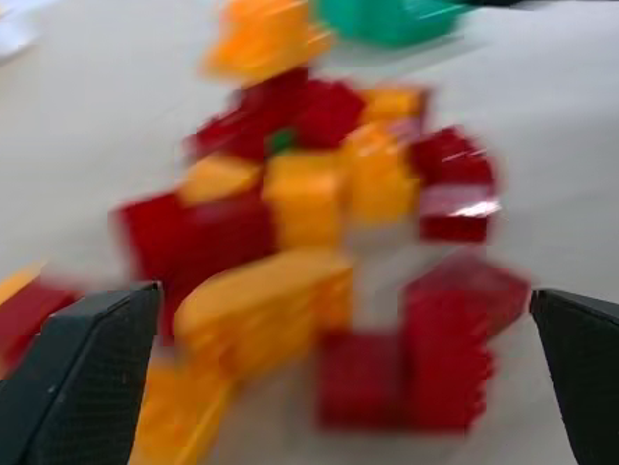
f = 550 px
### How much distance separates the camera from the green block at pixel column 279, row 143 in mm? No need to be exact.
285

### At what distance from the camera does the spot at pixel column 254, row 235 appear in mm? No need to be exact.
234

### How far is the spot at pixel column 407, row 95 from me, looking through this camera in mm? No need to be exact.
315

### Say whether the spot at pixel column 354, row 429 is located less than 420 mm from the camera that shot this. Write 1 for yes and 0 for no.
1

